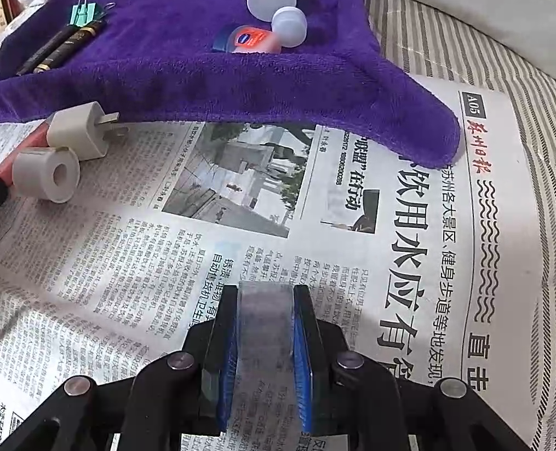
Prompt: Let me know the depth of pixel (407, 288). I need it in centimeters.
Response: 12.5 cm

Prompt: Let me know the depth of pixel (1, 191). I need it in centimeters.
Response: 15.7 cm

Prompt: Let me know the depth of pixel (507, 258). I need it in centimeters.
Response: 12.5 cm

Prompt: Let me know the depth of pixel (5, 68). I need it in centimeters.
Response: 21.7 cm

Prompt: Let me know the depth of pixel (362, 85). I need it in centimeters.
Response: 14.0 cm

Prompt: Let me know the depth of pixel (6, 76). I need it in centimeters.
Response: 21.6 cm

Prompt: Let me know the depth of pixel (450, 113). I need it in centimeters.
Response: 13.8 cm

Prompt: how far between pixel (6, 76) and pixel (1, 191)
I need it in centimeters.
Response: 15.7 cm

